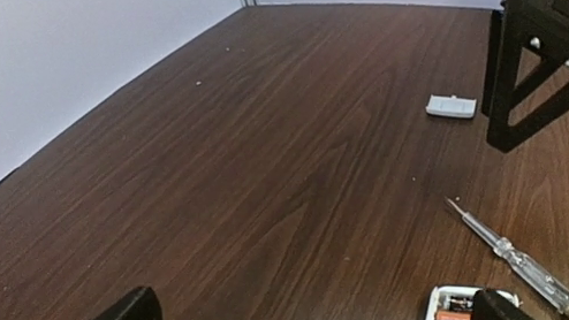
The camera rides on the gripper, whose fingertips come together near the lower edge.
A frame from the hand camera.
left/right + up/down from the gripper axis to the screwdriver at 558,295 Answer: 15.0 cm to the right, then 9.2 cm down
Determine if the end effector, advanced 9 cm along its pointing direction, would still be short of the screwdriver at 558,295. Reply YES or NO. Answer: NO
